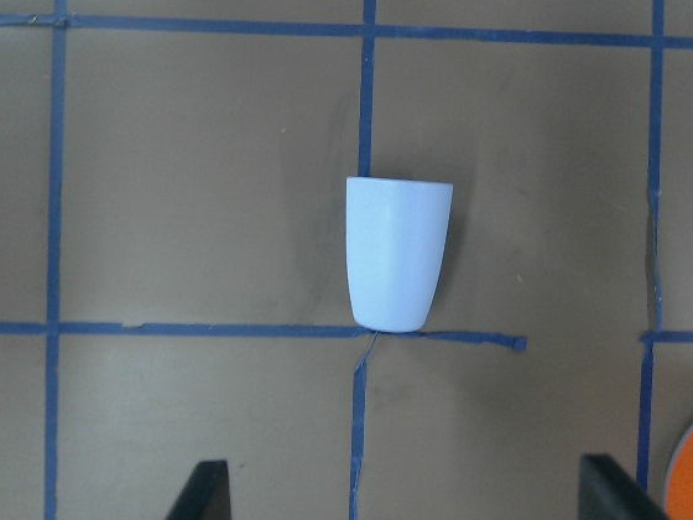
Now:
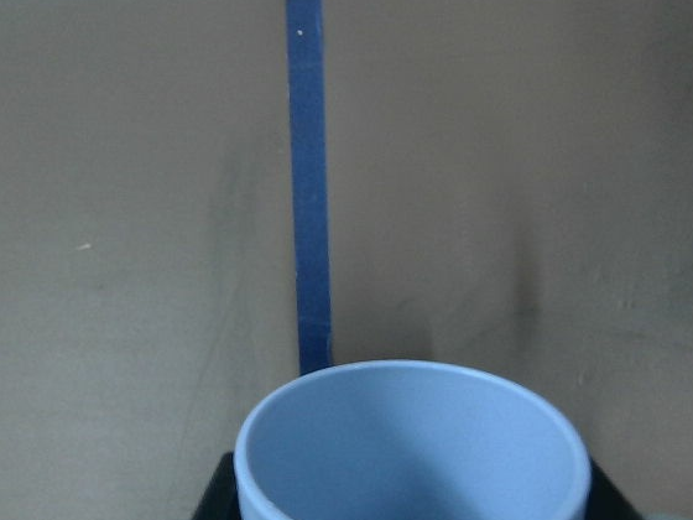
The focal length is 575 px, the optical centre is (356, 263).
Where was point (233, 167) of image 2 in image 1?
[306, 98]
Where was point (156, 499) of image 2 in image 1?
[266, 243]
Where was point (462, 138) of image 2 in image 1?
[401, 88]
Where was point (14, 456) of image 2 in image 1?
[204, 222]
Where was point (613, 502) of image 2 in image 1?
on the gripper
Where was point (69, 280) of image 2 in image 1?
[234, 144]
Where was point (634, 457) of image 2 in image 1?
[474, 227]
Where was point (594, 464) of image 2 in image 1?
on the gripper
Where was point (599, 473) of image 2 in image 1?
on the gripper
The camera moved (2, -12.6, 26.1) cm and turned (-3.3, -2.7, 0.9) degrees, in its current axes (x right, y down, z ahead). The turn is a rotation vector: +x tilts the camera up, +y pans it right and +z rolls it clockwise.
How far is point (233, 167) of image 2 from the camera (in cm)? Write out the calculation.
Same point in image 1: (306, 98)
Lens distortion: small
With the camera's turn undone = (306, 98) rotated by (3.3, 2.7, -0.9) degrees = (330, 63)
Disparity in y = 63 - 167 = -104 px
Pixels from centre = 63 - 263 = -200 px
Depth = (focal length · move down - pixels from centre · move ahead) / disparity = (575 · (-12.6) - (-200) · 26.1) / (-104) = (-7245 - (-5220)) / (-104) = -2025 / (-104) = 19.5 cm
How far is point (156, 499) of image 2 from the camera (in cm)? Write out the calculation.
Same point in image 1: (266, 243)
Lens distortion: small
With the camera's turn undone = (266, 243) rotated by (3.3, 2.7, -0.9) degrees = (293, 211)
Disparity in y = 211 - 499 = -288 px
Pixels from centre = 211 - 263 = -52 px
Depth = (focal length · move down - pixels from centre · move ahead) / disparity = (575 · (-12.6) - (-52) · 26.1) / (-288) = (-7245 - (-1357.2)) / (-288) = -5887.8 / (-288) = 20.4 cm
